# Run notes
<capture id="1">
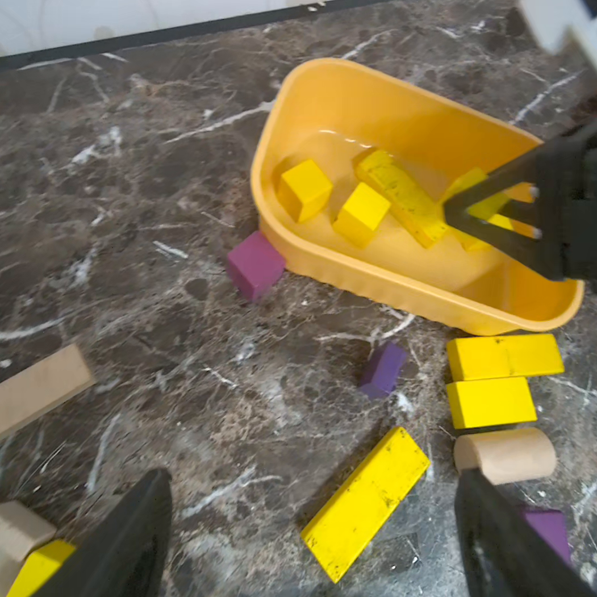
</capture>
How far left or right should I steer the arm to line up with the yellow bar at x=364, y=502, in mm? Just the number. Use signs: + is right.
32
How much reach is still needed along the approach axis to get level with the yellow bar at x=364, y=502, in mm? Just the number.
89
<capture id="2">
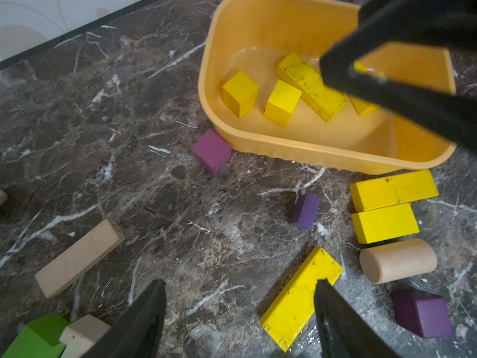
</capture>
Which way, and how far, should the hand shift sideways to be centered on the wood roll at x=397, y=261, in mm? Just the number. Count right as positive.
148
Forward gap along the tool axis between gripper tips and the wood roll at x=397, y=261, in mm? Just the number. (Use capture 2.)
75
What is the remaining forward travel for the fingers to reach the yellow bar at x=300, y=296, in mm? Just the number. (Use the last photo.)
62
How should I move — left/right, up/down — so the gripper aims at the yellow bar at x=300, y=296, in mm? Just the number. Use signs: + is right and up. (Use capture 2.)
(57, -97)
